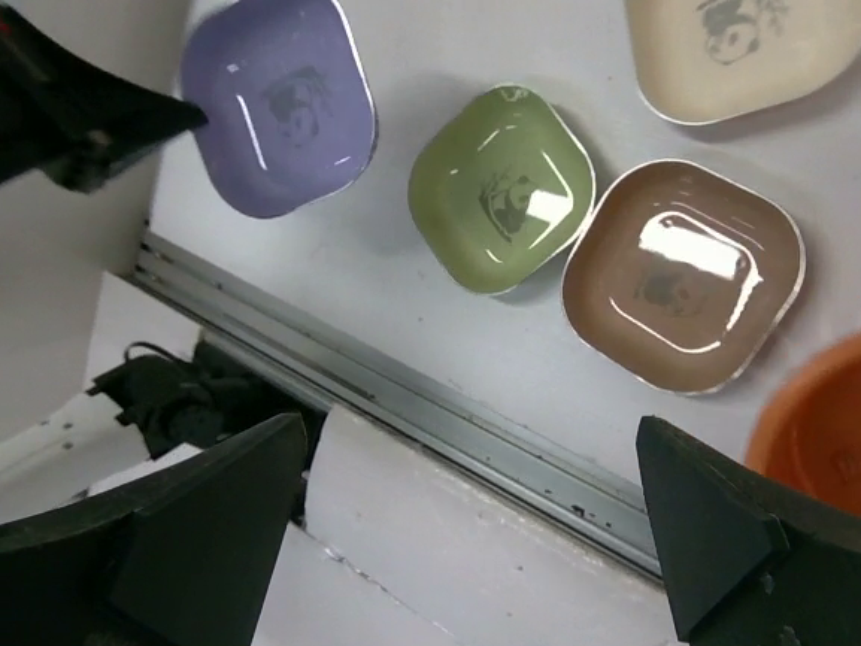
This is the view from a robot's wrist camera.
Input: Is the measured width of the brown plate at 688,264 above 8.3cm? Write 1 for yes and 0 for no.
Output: 1
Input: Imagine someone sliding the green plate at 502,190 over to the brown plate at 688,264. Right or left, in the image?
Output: right
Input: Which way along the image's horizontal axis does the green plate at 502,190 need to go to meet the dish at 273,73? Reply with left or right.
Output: left
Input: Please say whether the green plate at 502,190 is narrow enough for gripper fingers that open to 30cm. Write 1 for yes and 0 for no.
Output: 1
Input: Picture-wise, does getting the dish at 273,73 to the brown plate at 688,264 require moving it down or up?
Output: down
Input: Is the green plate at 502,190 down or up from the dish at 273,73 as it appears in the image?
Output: down
